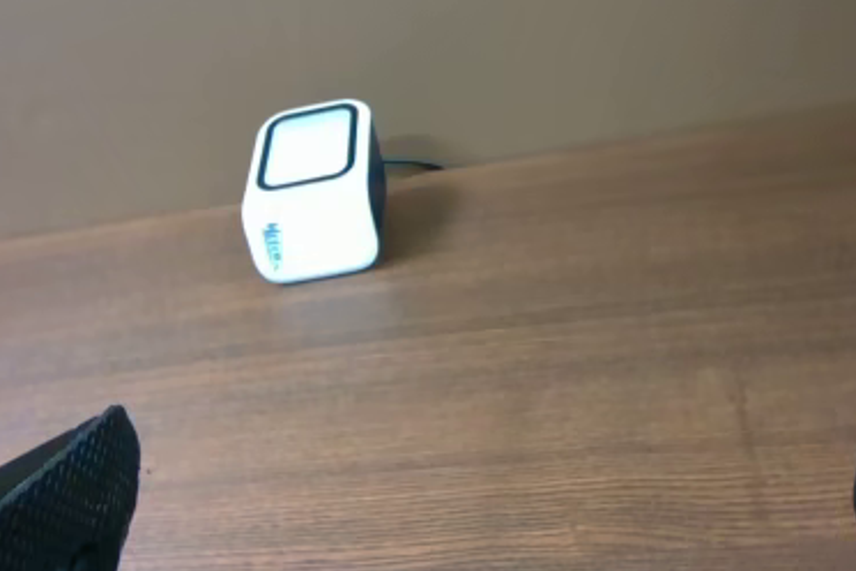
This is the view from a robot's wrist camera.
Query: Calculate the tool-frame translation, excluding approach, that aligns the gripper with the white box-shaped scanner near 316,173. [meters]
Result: 0.128 meters left, 0.140 meters down
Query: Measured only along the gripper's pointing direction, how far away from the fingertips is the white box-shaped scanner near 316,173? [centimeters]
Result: ~40.0 centimeters
